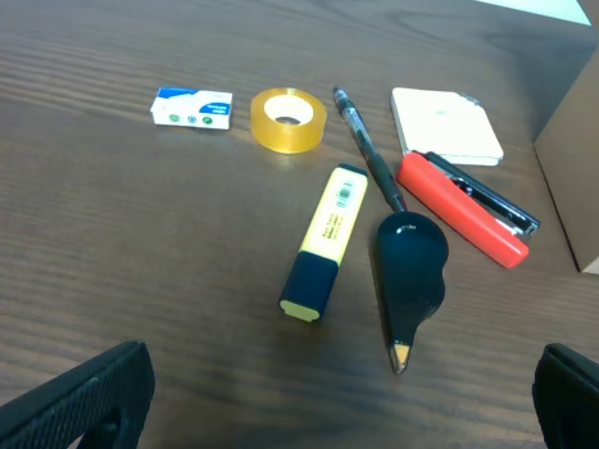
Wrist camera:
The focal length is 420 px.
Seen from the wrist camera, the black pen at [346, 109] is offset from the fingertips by 5 mm right.
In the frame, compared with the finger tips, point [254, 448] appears lower.
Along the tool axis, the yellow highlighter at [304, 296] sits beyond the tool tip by 106 mm.
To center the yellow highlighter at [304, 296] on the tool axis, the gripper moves 18 mm left and 59 mm down.
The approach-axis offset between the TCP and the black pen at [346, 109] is 266 mm.
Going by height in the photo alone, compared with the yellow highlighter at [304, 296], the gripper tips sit lower.
